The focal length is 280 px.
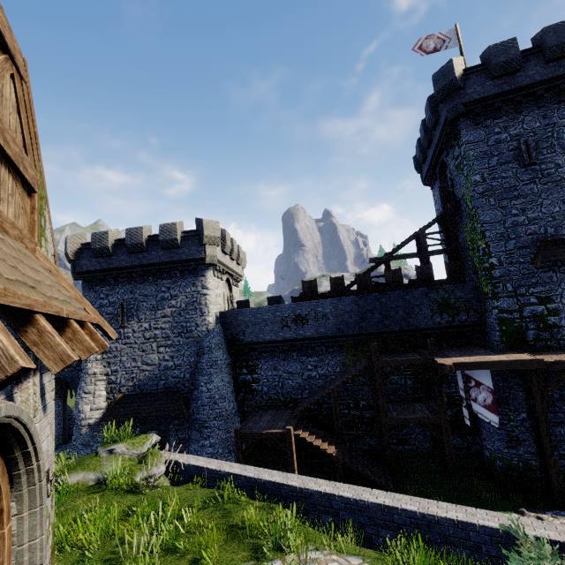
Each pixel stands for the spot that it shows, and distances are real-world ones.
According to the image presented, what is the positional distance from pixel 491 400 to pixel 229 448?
15.3m

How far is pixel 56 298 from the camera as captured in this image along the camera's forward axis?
365 centimetres

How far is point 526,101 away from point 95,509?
2624 cm

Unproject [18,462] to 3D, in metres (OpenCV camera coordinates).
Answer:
(-3.48, 2.37, 3.73)

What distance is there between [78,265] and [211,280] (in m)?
9.89

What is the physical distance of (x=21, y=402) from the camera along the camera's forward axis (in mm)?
4000

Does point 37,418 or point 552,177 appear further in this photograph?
point 552,177

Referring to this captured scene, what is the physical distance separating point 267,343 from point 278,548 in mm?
15207

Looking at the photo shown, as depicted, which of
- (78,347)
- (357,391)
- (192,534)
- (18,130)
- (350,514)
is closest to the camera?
(78,347)

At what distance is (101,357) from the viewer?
20.4m

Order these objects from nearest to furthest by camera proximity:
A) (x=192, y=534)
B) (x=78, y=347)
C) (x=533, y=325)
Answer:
(x=78, y=347)
(x=192, y=534)
(x=533, y=325)

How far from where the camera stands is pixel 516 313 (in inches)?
604

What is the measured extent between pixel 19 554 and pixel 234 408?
1677 cm

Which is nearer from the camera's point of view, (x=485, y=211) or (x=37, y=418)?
(x=37, y=418)

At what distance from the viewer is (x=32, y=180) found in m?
4.72

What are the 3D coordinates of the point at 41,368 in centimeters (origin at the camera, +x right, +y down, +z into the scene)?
(-408, 145, 477)

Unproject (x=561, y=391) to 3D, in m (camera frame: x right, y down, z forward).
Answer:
(13.85, 5.40, 14.00)

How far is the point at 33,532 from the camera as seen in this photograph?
3875mm

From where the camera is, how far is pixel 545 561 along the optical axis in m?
4.25

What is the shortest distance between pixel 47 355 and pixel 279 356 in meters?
19.2

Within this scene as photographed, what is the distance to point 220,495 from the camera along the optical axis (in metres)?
7.65

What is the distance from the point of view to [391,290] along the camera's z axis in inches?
785

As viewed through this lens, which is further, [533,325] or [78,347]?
[533,325]
